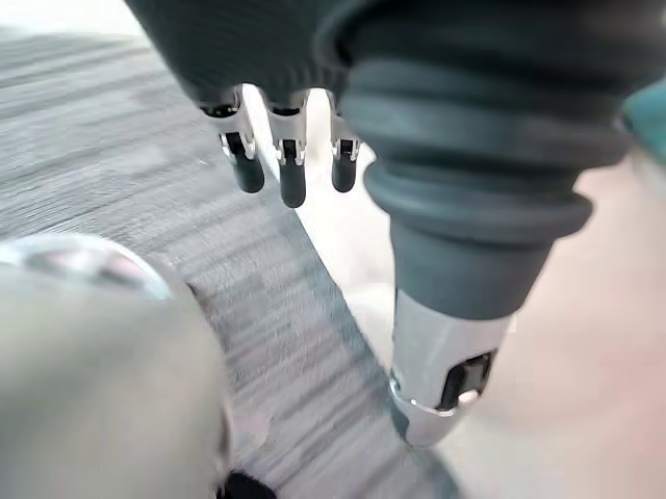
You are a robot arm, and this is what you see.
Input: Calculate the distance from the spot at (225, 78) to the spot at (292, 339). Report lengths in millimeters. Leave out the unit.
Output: 531
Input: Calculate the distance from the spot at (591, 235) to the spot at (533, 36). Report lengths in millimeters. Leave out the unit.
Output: 287
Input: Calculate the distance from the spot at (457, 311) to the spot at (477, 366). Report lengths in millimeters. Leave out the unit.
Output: 20
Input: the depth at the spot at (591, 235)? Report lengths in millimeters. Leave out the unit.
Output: 260
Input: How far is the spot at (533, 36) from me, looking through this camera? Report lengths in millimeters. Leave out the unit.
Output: 39
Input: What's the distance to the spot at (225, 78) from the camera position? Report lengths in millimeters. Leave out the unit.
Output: 76
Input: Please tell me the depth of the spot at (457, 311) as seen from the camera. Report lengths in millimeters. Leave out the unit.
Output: 64
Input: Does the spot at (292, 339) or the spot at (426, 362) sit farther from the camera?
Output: spot at (292, 339)
